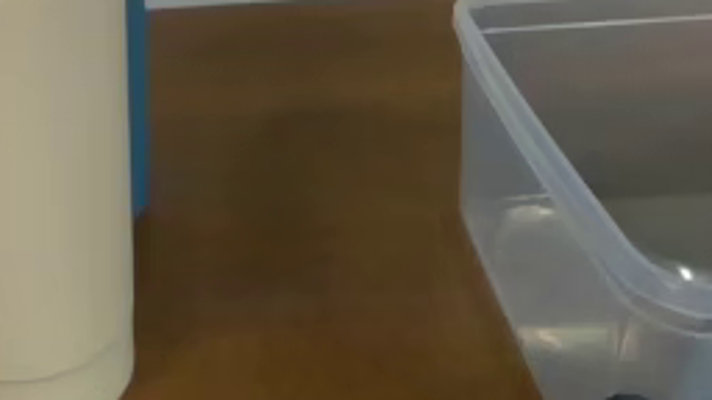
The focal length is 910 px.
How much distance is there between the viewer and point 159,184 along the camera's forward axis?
1.414ft

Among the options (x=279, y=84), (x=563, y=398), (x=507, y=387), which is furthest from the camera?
(x=279, y=84)

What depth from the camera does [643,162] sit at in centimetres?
42.6

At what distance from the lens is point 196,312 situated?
0.359 meters

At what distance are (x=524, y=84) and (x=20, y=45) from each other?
234 millimetres

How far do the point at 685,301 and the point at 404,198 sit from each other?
0.660ft

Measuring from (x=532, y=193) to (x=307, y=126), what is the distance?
214 millimetres

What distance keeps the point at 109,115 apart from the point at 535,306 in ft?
0.545

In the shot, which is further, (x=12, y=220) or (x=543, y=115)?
(x=543, y=115)

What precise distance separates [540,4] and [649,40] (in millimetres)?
50

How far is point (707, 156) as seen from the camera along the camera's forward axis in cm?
42.9

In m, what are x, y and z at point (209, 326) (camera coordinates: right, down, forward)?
(-0.058, 0.049, 0.354)

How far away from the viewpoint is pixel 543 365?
335mm

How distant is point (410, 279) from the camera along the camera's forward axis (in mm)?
383

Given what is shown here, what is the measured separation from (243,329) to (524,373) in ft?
0.336

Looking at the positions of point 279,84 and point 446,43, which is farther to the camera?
point 446,43

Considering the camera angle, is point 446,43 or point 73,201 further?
point 446,43

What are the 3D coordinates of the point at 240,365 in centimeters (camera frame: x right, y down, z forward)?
(-4.3, 6.1, 33.7)

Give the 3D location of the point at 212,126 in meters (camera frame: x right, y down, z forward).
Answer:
(-0.077, -0.039, 0.478)

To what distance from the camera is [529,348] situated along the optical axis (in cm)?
34.6

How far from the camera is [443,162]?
1.492ft

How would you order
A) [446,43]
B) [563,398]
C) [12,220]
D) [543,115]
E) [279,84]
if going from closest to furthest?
[12,220] → [563,398] → [543,115] → [279,84] → [446,43]

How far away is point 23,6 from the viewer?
0.666 feet
